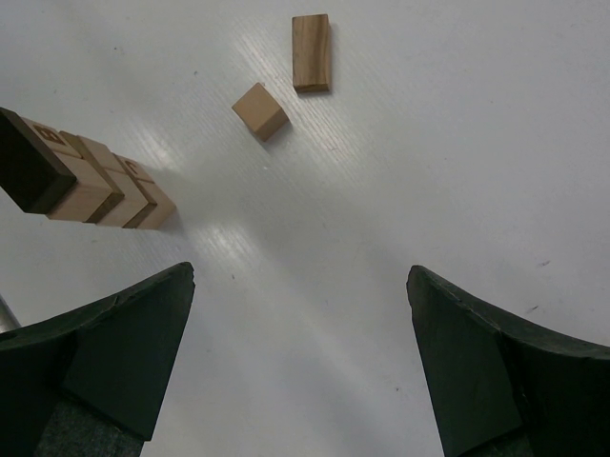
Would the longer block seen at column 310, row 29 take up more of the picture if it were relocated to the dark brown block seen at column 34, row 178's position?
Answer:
yes
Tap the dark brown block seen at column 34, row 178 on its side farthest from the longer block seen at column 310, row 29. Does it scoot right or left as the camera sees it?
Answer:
right
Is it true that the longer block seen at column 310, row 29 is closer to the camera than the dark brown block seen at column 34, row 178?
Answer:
no
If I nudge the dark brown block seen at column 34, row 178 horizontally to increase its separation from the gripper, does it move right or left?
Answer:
left
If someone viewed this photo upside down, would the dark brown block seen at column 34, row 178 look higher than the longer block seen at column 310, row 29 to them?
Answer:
yes
